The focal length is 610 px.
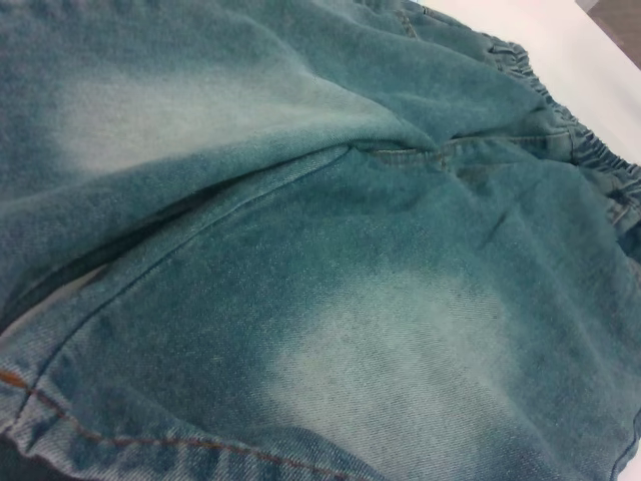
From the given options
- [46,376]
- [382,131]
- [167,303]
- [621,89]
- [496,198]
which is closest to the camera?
[46,376]

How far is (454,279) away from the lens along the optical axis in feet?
1.07

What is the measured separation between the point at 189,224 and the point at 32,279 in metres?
0.06

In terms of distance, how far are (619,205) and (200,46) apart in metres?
0.30

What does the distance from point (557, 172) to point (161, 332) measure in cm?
30.5

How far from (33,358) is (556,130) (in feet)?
1.29

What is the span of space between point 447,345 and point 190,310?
0.13 m

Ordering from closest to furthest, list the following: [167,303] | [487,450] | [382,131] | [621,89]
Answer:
[167,303]
[487,450]
[382,131]
[621,89]

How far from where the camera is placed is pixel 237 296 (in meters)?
0.25

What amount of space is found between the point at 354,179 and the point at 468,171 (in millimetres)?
108

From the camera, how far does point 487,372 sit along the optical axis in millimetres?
302

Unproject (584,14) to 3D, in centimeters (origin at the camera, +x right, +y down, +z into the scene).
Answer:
(33.7, -28.6, 76.8)

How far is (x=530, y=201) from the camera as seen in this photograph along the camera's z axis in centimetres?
39.8

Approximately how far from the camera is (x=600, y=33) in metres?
0.76

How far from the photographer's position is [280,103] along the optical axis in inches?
13.20

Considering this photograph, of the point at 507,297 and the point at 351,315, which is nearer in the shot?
the point at 351,315

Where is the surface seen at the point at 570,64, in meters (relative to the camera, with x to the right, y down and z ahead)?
(0.263, -0.184, 0.633)

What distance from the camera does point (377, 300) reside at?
29.1 centimetres

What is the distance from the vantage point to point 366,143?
0.33 m

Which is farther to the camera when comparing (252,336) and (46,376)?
(252,336)

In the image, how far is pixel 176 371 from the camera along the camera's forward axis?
0.22 metres

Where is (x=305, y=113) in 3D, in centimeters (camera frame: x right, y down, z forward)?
(-0.4, -6.9, 32.2)
